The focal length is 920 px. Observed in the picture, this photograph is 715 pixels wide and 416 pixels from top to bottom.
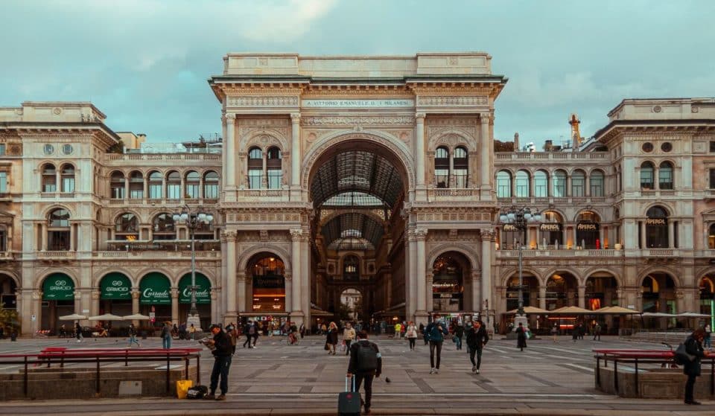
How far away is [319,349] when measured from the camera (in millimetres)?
54625

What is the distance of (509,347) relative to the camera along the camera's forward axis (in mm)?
55938

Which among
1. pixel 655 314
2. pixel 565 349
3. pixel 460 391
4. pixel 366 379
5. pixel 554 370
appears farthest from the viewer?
pixel 655 314

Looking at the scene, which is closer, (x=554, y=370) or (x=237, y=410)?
(x=237, y=410)

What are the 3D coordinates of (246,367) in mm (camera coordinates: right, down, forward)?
(-4444, 6362, 36719)

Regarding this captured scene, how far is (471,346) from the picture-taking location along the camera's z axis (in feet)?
107

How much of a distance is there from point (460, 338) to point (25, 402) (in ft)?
105

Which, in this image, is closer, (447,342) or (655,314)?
(447,342)

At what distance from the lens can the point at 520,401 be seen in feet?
77.9

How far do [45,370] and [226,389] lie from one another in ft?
17.2

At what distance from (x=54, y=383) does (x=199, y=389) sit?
3.81 meters

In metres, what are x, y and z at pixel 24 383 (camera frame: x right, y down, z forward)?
(-8.78, 4.63, 24.23)

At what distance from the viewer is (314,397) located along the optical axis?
80.6 ft

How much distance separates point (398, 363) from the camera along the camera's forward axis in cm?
3869

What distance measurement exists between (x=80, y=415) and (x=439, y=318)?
195ft

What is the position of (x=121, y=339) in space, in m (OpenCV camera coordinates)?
(-19.81, 11.08, 77.31)

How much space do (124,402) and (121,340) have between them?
52.9m

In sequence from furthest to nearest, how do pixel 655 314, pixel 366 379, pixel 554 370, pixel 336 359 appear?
pixel 655 314, pixel 336 359, pixel 554 370, pixel 366 379

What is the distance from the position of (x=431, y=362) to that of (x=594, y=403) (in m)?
9.56

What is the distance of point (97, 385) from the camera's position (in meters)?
24.4

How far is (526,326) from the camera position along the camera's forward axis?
74.1 m

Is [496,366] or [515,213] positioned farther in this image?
[515,213]

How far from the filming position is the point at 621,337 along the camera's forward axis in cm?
7556
